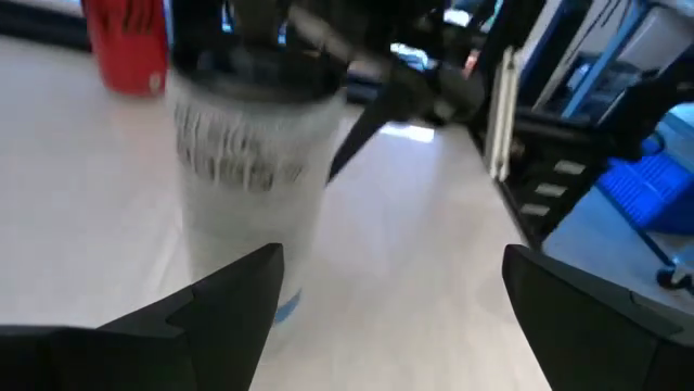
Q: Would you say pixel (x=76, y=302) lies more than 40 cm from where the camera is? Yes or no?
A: No
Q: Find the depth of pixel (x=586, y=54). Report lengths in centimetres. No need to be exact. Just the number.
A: 282
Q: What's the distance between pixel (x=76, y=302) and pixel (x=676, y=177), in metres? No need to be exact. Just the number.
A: 2.25
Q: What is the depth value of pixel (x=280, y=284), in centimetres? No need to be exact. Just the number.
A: 10
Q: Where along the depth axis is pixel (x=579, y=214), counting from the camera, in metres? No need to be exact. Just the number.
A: 1.78
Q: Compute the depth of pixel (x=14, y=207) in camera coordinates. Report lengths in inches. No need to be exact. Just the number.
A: 9
